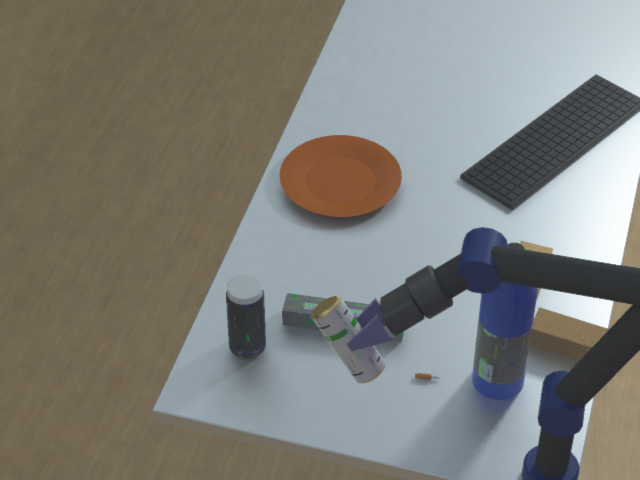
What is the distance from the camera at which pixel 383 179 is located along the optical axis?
9.485 feet

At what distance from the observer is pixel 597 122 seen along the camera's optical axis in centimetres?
300.2

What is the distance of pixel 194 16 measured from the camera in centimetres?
482.4

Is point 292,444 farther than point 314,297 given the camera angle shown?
No

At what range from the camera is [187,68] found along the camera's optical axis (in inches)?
182.36

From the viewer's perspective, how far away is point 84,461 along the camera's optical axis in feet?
11.681

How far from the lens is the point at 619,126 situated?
301.3 cm

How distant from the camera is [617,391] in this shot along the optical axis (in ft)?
12.196

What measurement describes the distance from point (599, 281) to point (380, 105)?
105.6 cm

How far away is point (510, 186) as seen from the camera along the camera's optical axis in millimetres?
2866

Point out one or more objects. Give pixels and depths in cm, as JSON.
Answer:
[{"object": "plate", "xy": [340, 175], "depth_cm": 290.7}, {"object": "box", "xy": [564, 334], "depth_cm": 256.3}]

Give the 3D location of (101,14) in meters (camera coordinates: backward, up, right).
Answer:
(-4.831, 0.723, -0.700)

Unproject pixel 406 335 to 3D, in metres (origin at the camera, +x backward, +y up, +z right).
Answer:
(-2.617, -0.166, 0.150)

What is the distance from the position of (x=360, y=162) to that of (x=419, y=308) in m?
0.756

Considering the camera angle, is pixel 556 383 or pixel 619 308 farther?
pixel 619 308

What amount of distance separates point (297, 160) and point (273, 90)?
1663 millimetres

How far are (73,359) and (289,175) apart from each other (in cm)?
113.9
